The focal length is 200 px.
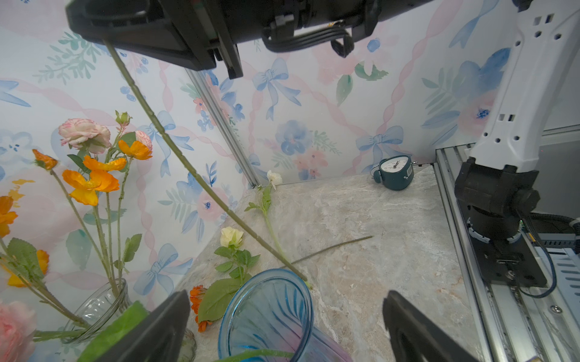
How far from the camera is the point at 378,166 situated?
588 millimetres

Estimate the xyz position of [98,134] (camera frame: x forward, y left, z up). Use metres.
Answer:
(0.404, 0.373, 0.095)

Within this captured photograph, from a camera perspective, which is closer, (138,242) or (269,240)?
(138,242)

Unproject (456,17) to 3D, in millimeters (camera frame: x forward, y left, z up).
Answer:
(444, -373, 344)

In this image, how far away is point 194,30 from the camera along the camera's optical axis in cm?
12.5

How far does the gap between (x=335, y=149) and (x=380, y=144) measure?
14.9 cm

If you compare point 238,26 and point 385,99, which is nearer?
point 238,26

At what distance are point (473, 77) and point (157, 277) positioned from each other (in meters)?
0.989

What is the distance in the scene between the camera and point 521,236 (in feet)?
1.142

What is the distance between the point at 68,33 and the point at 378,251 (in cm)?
87.2

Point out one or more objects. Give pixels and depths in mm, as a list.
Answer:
- cream bloom [232,236]: 636 mm
- teal clock [393,172]: 540 mm
- blue-purple vase [269,310]: 236 mm

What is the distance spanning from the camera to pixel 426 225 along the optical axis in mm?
442

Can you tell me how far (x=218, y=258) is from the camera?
64.4 centimetres

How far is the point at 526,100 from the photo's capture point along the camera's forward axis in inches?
10.32

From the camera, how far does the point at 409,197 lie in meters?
0.522

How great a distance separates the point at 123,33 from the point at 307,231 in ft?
1.693

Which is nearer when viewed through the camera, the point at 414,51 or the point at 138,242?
the point at 138,242

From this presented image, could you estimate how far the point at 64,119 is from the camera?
47.3 cm
